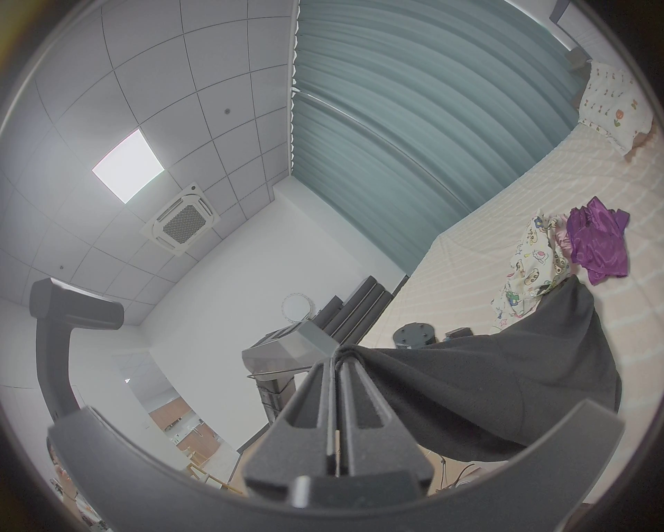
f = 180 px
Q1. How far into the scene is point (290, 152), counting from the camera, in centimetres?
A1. 273.3

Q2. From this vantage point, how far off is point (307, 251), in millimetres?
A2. 3177

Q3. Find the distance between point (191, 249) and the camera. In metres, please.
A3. 2.486

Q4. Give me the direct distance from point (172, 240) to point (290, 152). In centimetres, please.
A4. 234.3

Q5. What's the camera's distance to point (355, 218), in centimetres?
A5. 291.9

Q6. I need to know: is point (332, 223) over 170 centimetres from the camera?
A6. Yes

